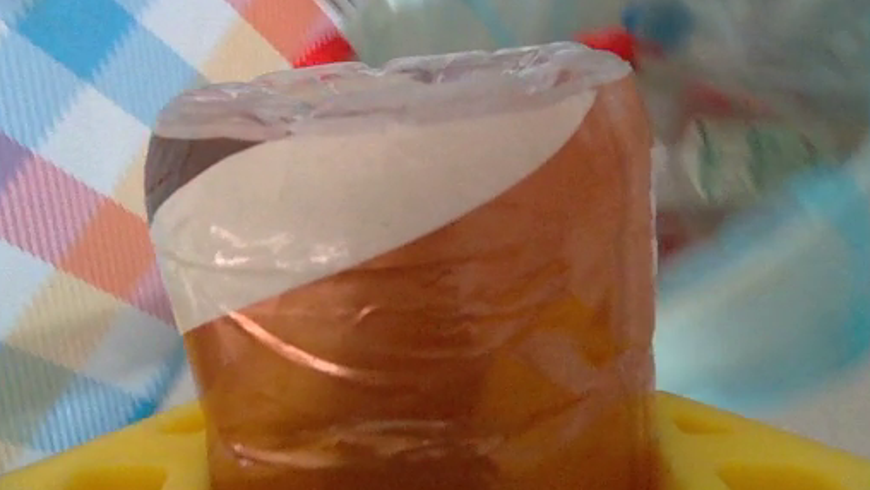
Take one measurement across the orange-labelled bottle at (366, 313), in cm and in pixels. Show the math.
True span ≈ 4.8 cm
Endpoints: (176, 315), (654, 312)
Span in the image = √((654 − 176)² + (315 − 312)²) = 478 px
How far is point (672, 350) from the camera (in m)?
0.17
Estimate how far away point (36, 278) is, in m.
0.69
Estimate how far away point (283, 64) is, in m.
0.87
